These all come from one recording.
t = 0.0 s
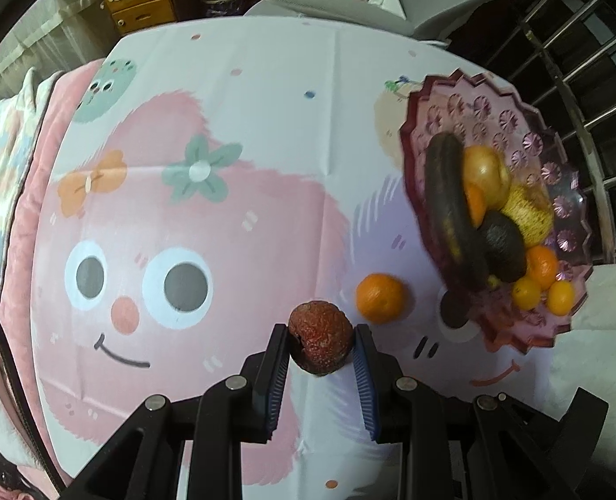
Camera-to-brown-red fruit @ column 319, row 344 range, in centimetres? around 10.1 centimetres
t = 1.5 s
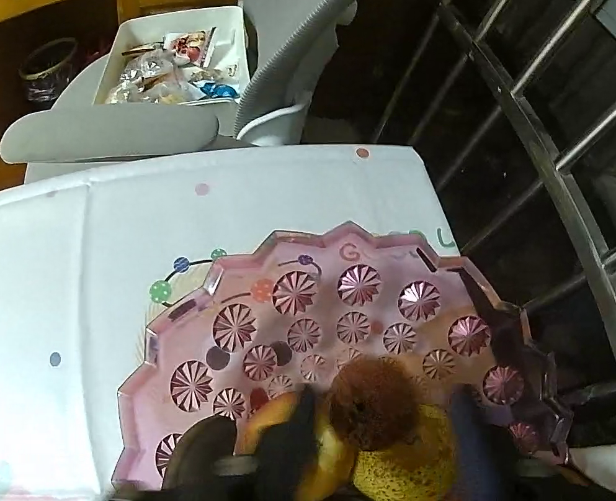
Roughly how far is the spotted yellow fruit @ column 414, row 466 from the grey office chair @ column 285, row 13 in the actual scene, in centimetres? around 46.4 centimetres
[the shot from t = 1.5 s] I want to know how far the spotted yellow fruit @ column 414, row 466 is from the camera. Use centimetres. around 17.7 centimetres
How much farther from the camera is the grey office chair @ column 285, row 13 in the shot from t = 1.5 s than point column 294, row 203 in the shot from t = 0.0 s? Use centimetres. 16.5 centimetres
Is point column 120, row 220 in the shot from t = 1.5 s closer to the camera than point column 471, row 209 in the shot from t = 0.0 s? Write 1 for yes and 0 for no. 0
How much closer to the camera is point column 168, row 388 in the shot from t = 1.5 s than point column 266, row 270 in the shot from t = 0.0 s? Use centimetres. 3.1 centimetres
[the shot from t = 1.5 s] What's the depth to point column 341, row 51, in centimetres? around 67.6 centimetres
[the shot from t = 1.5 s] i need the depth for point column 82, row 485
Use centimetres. around 19.1 centimetres
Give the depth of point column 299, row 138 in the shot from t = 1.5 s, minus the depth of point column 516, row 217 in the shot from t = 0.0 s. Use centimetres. 30.6 centimetres
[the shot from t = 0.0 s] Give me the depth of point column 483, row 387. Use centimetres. around 21.5 centimetres
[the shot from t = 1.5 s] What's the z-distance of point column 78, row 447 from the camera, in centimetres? around 20.4 centimetres
